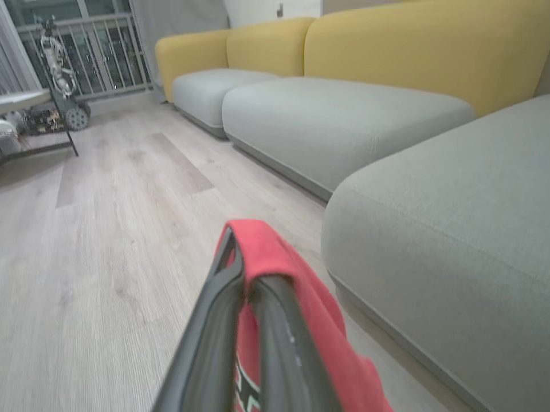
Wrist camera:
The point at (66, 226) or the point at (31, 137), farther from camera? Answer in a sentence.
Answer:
The point at (31, 137) is further.
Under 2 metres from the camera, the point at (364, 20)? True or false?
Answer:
true
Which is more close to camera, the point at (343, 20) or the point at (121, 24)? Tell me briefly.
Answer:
Closer: the point at (343, 20)
